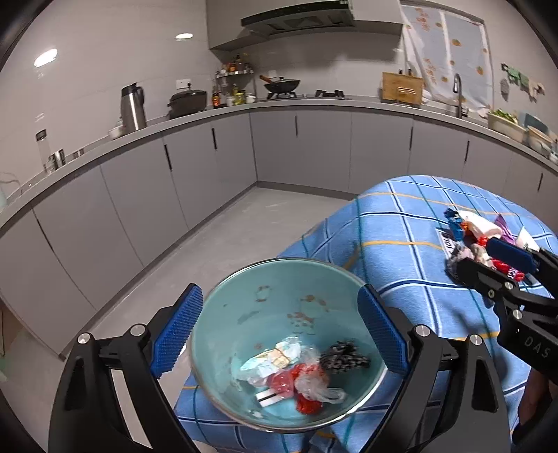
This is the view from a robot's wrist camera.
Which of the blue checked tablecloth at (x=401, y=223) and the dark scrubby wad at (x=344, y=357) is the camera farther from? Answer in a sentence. Between the blue checked tablecloth at (x=401, y=223) and the dark scrubby wad at (x=344, y=357), the one lying at greater depth is the blue checked tablecloth.
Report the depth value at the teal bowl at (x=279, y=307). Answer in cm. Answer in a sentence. The teal bowl at (x=279, y=307) has a depth from the camera of 34 centimetres.
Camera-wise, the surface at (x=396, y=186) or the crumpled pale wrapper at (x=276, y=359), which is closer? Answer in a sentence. Measured from the camera, the closer of the surface at (x=396, y=186) and the crumpled pale wrapper at (x=276, y=359) is the crumpled pale wrapper at (x=276, y=359).
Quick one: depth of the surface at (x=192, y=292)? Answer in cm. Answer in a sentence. The distance from the camera to the surface at (x=192, y=292) is 10 centimetres.
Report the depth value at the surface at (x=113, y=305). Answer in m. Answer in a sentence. The surface at (x=113, y=305) has a depth from the camera of 0.86 metres.
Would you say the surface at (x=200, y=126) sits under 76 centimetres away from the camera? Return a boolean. False
